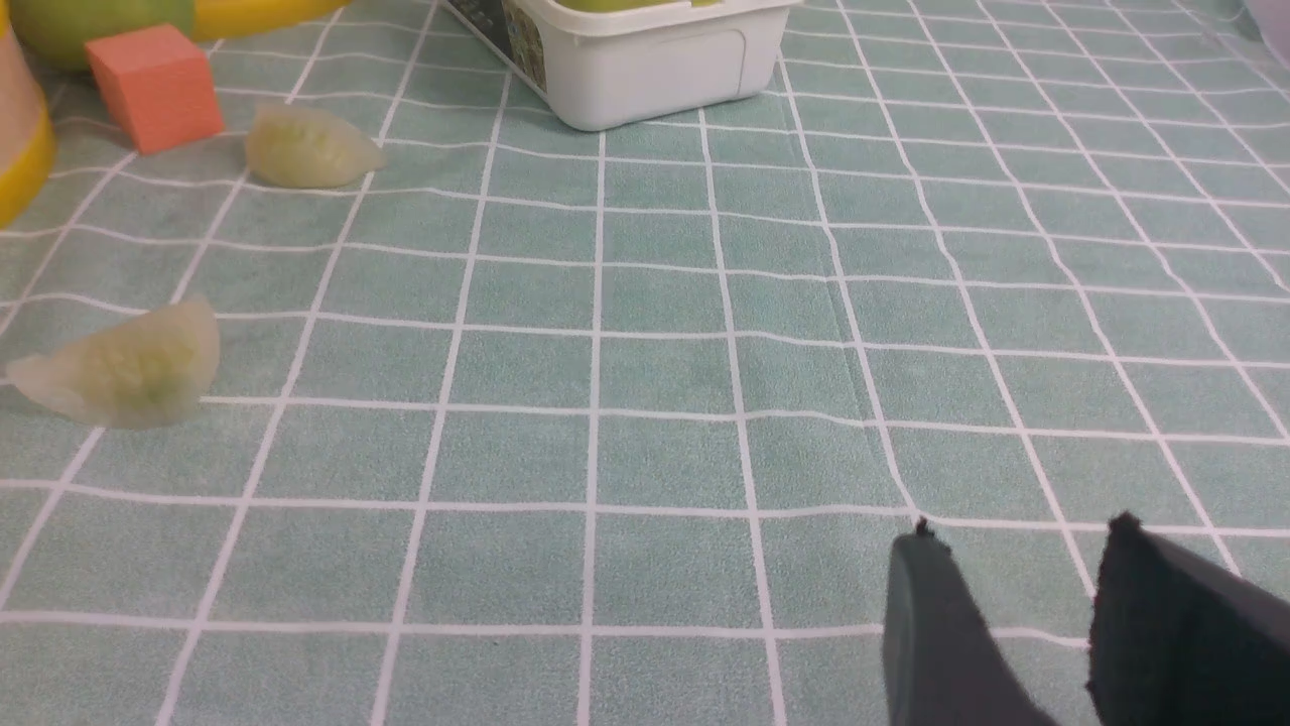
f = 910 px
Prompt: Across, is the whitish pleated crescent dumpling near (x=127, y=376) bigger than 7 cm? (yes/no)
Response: no

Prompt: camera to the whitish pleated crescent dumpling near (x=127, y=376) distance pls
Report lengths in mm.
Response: about 272 mm

